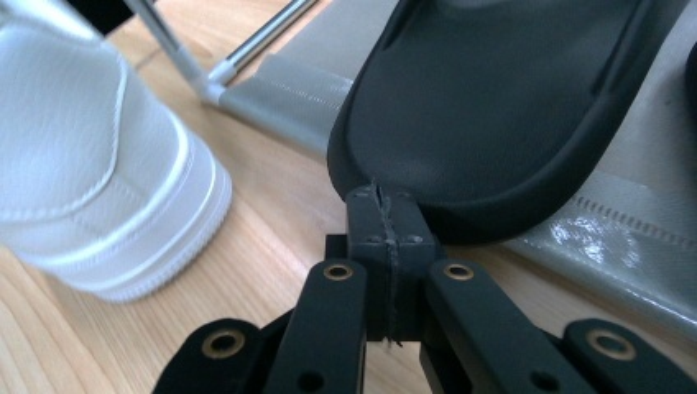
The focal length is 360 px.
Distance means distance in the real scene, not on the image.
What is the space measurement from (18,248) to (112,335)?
5.1 cm

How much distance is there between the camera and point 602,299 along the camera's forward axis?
113 millimetres

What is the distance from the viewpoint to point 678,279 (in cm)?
10.6

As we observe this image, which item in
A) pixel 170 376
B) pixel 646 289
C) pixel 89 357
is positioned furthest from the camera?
pixel 89 357

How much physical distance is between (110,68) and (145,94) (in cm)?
1.7

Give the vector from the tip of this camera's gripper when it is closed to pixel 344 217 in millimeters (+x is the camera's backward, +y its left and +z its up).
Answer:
(-38, 10, -2)

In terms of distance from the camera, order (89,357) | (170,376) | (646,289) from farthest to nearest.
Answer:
(89,357), (646,289), (170,376)

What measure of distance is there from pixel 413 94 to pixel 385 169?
0.04 meters

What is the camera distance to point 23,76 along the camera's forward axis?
3.62 inches

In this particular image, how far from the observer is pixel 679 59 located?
0.489 feet

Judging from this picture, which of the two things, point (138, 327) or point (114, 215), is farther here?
point (138, 327)

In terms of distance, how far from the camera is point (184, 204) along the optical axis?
0.14 meters

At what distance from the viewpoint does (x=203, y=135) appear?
0.658 ft

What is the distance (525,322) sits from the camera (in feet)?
0.19

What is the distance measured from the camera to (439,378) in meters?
0.07

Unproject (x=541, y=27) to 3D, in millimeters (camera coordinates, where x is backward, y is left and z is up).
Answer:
(-131, -72, 63)

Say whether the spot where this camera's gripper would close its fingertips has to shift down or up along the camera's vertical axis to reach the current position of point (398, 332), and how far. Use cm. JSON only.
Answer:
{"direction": "down", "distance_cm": 2.5}

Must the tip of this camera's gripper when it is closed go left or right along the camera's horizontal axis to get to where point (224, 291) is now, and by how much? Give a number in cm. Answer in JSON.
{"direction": "left", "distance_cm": 5.9}

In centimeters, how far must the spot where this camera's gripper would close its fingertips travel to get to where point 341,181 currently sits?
2.0

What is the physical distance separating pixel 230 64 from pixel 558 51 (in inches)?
6.80

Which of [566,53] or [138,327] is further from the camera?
[138,327]

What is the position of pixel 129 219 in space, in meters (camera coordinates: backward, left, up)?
(-0.123, 0.075, -0.008)

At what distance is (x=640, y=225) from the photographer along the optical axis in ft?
0.39

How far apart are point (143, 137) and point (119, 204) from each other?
24 mm

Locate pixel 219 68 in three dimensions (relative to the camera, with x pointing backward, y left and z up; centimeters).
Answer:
(-21.3, 7.7, 7.7)

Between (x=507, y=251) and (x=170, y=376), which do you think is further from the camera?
(x=507, y=251)

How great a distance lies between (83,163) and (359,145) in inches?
3.34
